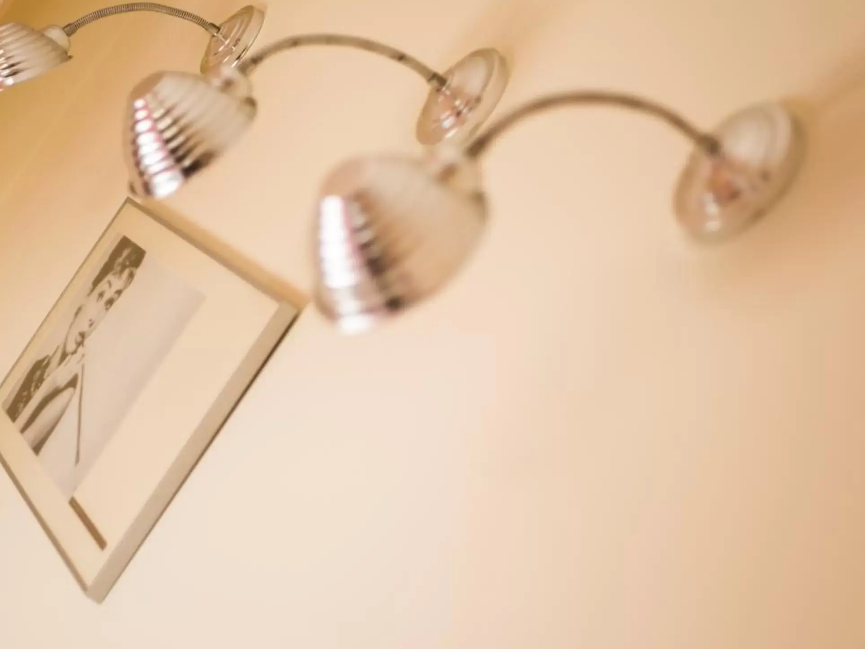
is the ribbed metal shade at (393, 234) over 6cm wide
Return a boolean. -> true
Estimate the physical length of the lamp mounting plate at (740, 172) from the picture. (Unit: centimetres) -> 10.0
distance camera the lamp mounting plate at (740, 172)
(Unit: centimetres) -> 65.9
Which one is more distant from the lens: the black and white photograph at (131, 386) or the metal rod at (592, 98)? -> black and white photograph
distance from camera to the ribbed metal shade at (393, 234) (centimetres)? -> 54.7
